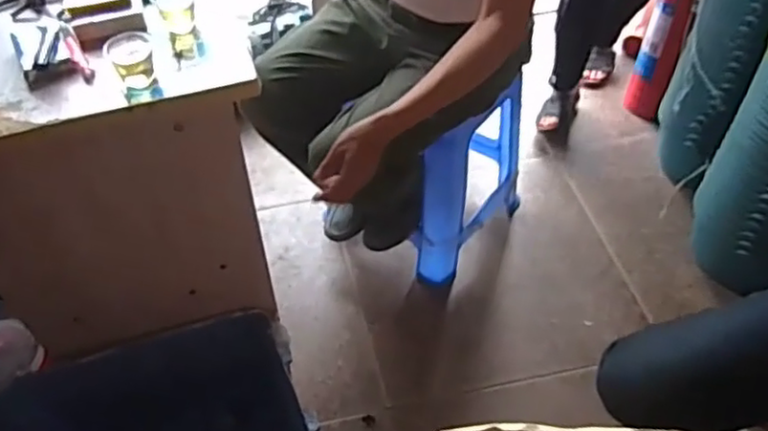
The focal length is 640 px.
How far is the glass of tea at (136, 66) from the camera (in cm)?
73.8
